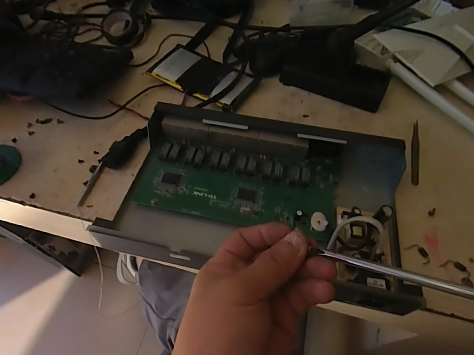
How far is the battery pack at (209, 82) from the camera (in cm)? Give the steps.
Edges: (160, 59), (247, 96)
True size across the line of sight ≈ 14.3 cm
Size in pixels = √((247 − 160)² + (96 − 59)²) = 95 px
Focal length ≈ 290 px
Depth = focal length × true size ÷ size in pixels = 290 × 14.3 ÷ 95 = 43.7 cm
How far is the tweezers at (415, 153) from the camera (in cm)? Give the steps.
Edges: (415, 121), (415, 185)
True size across the line of sight ≈ 8.1 cm
Size in pixels = 185 − 121 = 64 px
Depth = focal length × true size ÷ size in pixels = 290 × 8.1 ÷ 64 = 36.7 cm
